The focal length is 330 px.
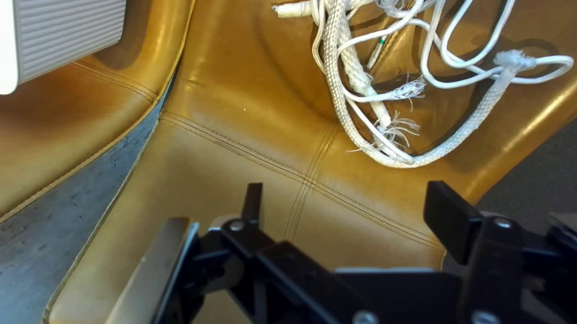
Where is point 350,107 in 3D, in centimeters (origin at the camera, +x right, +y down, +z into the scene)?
(7.7, -6.7, 40.4)

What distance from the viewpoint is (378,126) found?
0.408m

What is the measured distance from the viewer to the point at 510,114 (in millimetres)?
372

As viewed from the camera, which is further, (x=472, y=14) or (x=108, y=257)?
(x=472, y=14)

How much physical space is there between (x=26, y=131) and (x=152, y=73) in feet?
0.462

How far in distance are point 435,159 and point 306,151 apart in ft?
0.523

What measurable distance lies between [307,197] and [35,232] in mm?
397

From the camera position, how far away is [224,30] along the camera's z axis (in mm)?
379

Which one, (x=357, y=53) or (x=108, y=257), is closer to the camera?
(x=108, y=257)

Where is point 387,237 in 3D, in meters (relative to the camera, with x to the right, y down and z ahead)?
(0.132, 0.100, 0.437)

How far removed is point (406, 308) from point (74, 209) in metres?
0.587

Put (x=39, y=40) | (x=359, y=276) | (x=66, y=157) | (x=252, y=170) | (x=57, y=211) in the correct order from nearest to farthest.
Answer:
1. (x=359, y=276)
2. (x=39, y=40)
3. (x=66, y=157)
4. (x=252, y=170)
5. (x=57, y=211)

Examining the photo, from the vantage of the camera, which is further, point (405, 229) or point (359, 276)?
point (405, 229)

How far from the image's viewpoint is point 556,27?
0.326 meters

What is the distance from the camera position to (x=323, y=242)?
413mm

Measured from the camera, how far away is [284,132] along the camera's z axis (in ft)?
1.406

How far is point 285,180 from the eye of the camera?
43.5 cm

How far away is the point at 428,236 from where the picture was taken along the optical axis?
17.57 inches

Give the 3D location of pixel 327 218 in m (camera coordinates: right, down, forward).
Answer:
(0.051, 0.072, 0.428)

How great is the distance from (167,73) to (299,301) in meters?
0.384

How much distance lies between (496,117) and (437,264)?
20.2 cm

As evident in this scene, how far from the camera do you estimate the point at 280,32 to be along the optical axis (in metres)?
0.372

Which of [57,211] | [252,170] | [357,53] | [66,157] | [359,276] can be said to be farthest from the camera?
[57,211]
